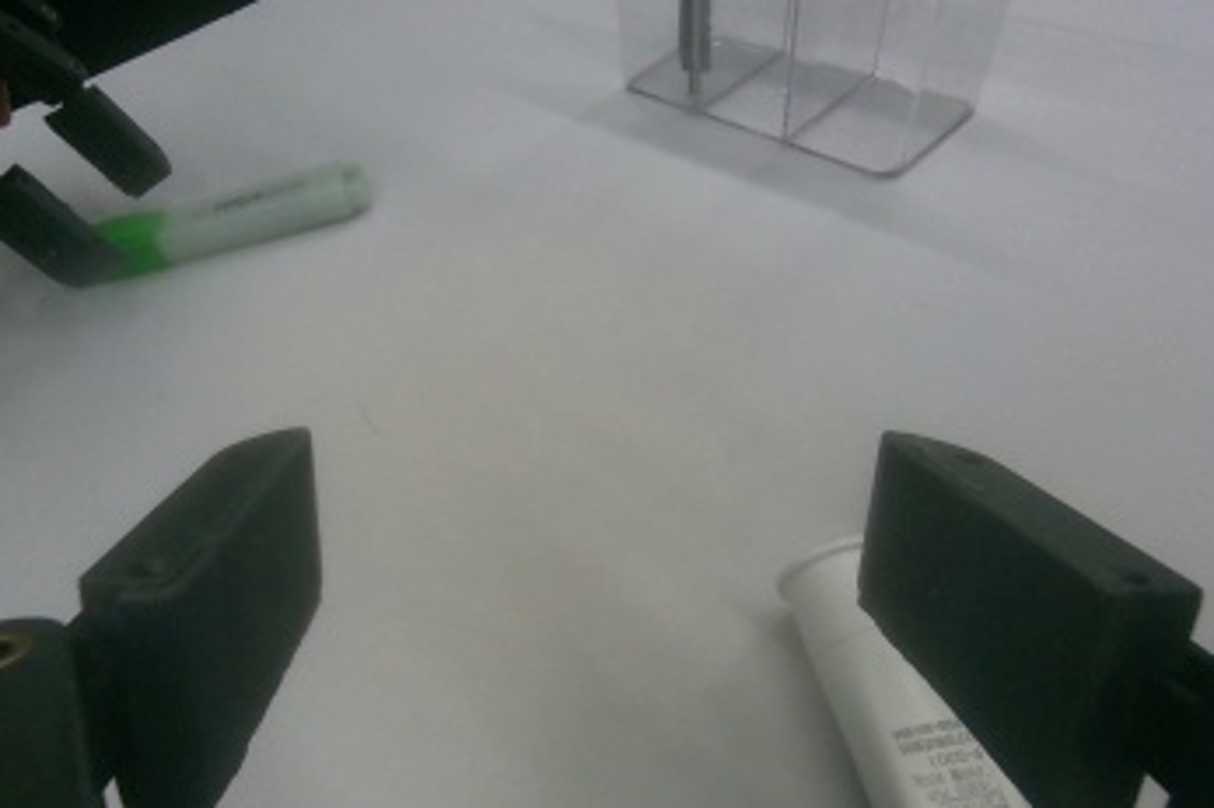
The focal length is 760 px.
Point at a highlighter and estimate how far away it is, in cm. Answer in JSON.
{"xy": [281, 208], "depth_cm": 29.1}
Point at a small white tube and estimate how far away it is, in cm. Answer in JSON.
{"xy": [939, 792], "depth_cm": 12.3}
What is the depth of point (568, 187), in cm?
28.8
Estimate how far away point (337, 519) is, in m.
0.207
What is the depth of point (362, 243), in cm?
28.7
